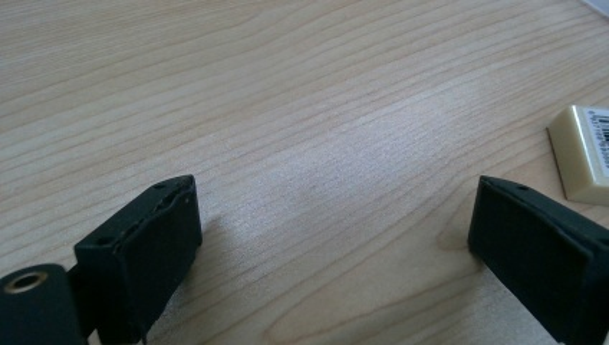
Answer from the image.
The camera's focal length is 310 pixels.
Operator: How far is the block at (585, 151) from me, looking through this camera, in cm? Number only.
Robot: 10.2
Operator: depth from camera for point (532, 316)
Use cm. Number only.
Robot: 9.0
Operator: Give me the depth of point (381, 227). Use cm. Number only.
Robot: 10.3
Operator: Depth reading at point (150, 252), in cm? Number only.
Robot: 6.5
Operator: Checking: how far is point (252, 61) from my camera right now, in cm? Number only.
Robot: 13.7
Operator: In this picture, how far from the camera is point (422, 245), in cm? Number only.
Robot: 10.0
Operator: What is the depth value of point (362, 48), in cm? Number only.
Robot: 14.1
